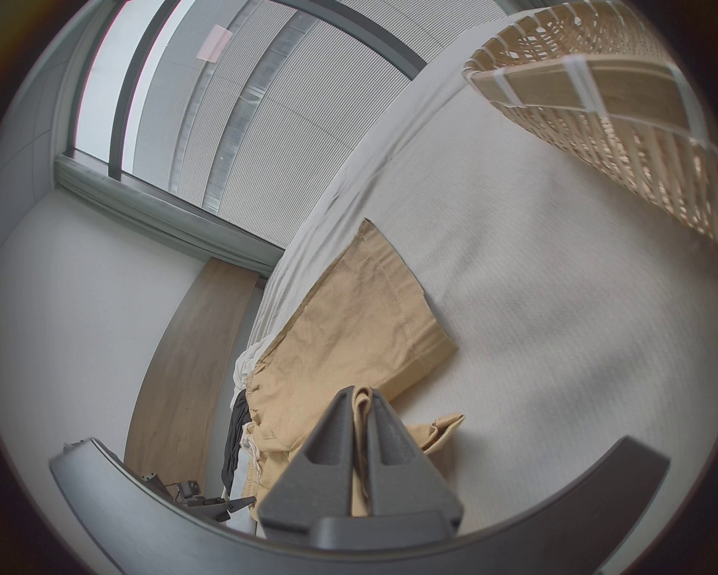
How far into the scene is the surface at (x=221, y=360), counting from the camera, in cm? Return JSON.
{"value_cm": 86.7}

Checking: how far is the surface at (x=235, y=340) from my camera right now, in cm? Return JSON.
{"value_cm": 102.2}

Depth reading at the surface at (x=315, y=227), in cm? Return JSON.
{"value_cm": 60.7}

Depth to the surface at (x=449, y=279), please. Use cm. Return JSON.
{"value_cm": 12.8}

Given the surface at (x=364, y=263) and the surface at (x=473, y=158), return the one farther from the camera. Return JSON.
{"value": "surface at (x=364, y=263)"}

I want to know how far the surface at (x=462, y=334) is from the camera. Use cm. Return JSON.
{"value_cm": 10.6}

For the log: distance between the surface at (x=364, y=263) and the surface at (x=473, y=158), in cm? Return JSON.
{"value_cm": 16.3}

